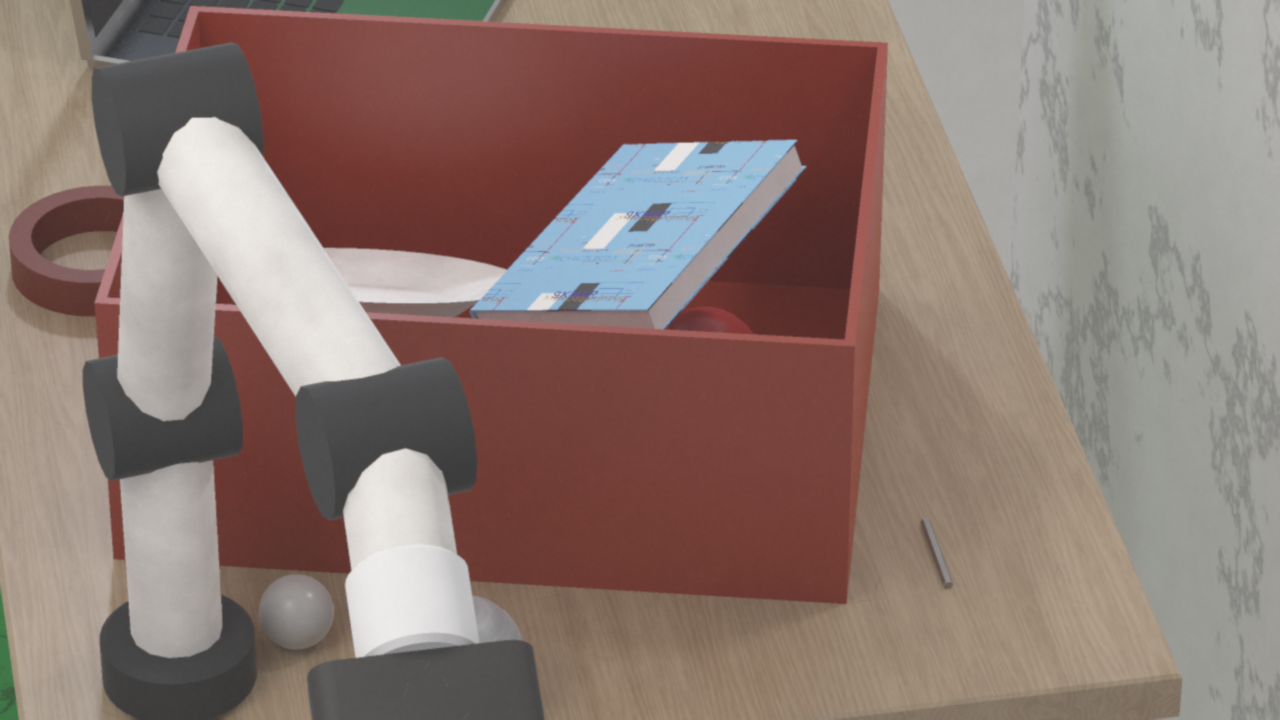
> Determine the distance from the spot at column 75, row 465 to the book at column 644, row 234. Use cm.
35cm
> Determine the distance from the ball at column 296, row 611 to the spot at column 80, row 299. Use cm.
35cm
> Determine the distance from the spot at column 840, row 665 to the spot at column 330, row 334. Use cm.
49cm
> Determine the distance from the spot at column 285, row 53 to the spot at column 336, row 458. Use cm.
69cm
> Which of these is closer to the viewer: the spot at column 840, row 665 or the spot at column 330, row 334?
the spot at column 330, row 334
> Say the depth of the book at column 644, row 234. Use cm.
278cm
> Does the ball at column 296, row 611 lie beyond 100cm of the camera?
yes
